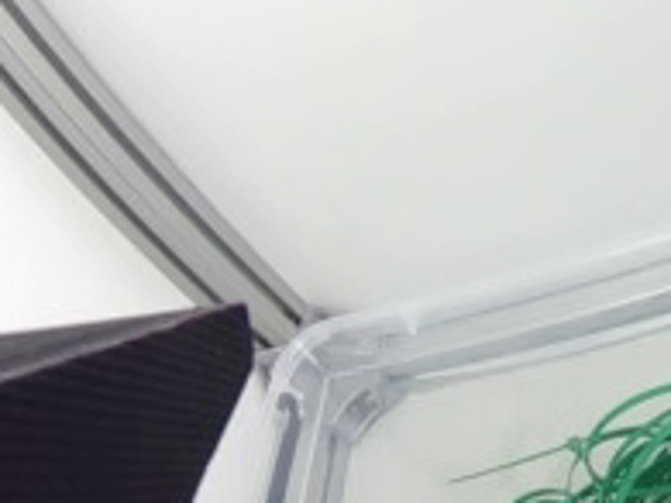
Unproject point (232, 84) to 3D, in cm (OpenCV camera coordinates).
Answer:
(-6.0, -9.3, 43.5)

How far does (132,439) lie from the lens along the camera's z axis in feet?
0.235

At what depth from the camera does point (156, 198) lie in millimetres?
469

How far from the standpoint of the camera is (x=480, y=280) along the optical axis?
516mm

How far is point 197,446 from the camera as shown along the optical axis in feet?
0.278

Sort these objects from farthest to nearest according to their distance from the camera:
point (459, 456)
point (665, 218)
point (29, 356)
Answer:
point (459, 456) > point (665, 218) > point (29, 356)

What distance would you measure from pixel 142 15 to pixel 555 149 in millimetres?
244

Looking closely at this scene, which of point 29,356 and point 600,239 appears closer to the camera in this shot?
point 29,356

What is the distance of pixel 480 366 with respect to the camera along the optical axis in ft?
1.652

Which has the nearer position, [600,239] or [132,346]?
[132,346]

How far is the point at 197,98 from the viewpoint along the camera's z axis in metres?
0.448

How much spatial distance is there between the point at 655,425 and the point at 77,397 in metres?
0.370

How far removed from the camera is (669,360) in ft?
1.418

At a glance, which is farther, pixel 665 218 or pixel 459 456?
pixel 459 456

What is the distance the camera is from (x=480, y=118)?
41.6 cm

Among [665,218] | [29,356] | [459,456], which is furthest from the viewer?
[459,456]

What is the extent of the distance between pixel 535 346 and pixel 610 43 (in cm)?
20.3

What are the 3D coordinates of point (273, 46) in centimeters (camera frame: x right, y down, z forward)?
(-3.5, -10.8, 40.9)

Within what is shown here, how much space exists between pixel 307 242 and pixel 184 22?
0.574 ft

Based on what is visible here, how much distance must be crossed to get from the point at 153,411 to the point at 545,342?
0.429 meters

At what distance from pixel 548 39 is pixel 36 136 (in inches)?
11.60

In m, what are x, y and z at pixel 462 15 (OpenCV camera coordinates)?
(0.061, -0.116, 0.369)

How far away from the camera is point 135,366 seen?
7.2 centimetres
